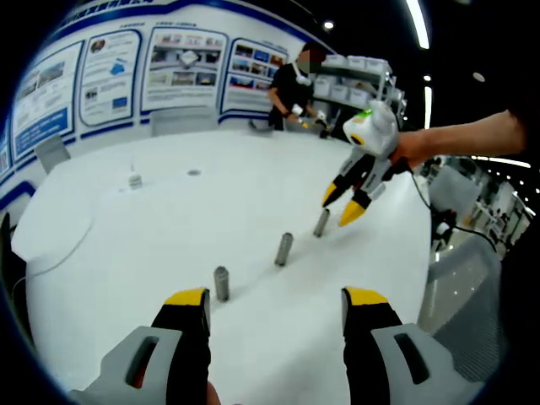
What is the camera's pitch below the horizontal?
31°

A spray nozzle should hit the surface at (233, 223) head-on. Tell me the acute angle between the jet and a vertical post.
0°

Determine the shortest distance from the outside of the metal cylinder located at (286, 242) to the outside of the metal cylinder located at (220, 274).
3.4 in

